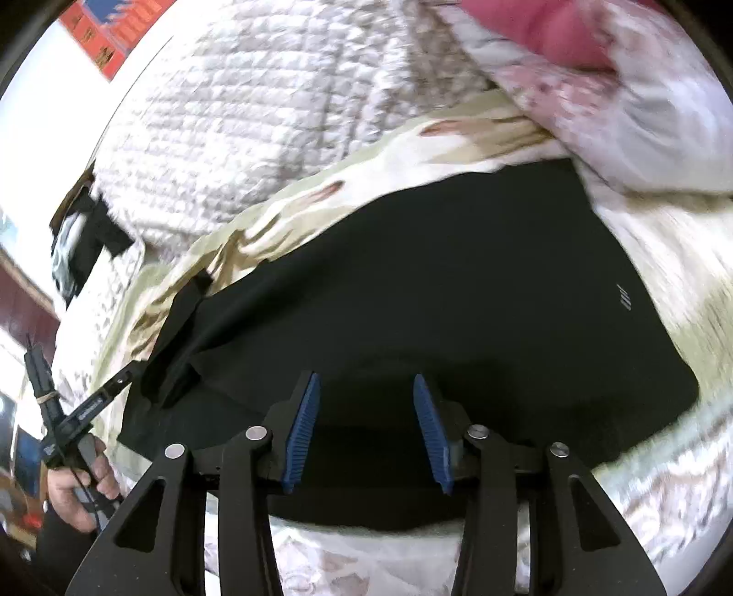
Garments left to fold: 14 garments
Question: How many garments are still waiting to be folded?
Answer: There are 14 garments left to fold.

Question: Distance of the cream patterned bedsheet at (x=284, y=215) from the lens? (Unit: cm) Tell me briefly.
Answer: 35.7 centimeters, roughly.

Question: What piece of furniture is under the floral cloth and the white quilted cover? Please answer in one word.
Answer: Bed

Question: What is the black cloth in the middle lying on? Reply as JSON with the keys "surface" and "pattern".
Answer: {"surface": "bedding", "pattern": "floral"}

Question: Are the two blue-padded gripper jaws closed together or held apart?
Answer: They are held apart, with a gap between them.

